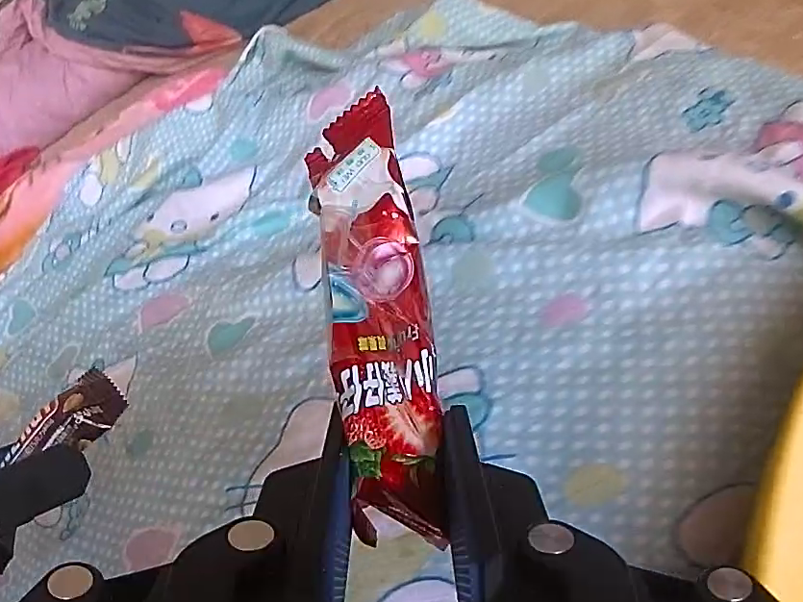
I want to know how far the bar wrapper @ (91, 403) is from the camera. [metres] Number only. 0.172
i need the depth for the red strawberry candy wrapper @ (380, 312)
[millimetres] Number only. 122
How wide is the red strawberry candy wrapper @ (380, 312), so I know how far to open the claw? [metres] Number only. 0.021
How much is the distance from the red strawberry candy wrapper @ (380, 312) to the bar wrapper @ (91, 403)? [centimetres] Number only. 11.4
